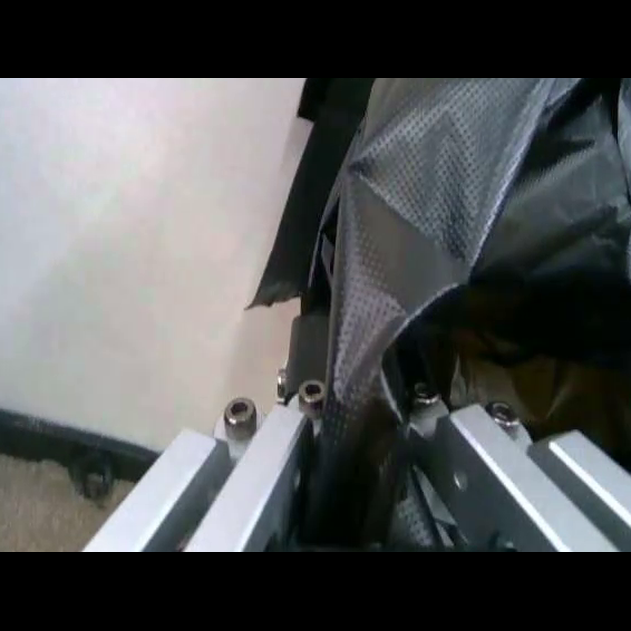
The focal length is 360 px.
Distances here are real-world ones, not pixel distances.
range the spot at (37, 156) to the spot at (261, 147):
0.181 metres
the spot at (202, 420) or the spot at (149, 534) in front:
the spot at (149, 534)
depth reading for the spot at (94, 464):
0.432 metres
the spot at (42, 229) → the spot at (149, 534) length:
0.339 metres
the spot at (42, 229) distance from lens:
0.313 metres
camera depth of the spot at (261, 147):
0.296 metres
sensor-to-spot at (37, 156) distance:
0.286 metres
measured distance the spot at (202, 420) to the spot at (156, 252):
0.176 metres
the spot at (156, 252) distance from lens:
0.331 metres
